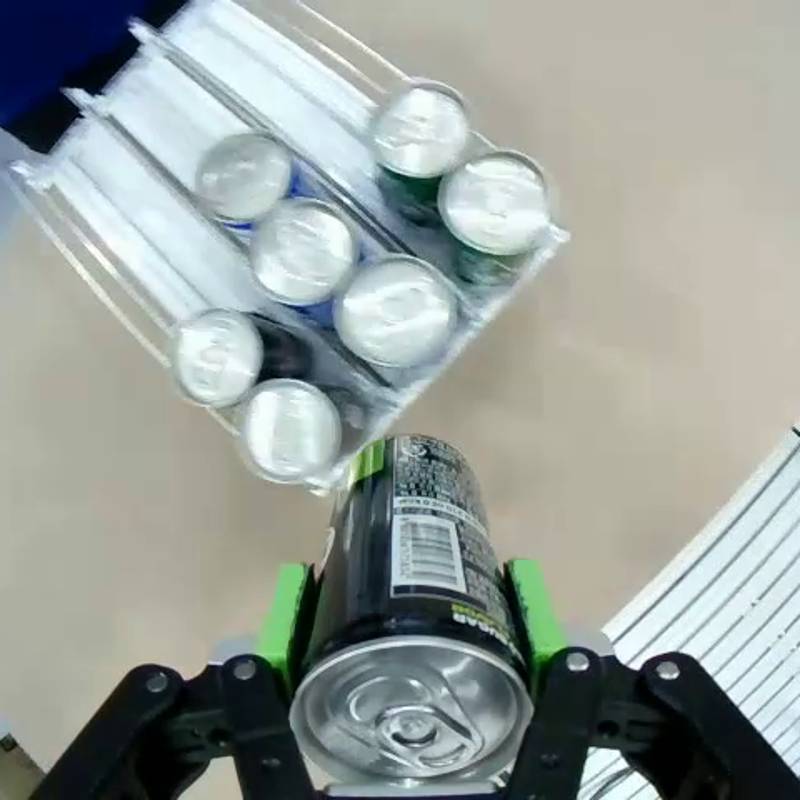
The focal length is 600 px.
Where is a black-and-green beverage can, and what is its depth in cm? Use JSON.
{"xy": [412, 644], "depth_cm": 10.0}
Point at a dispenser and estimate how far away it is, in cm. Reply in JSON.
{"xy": [159, 100], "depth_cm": 42.0}
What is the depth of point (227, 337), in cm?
29.3
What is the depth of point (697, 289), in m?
0.395
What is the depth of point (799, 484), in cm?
52.0
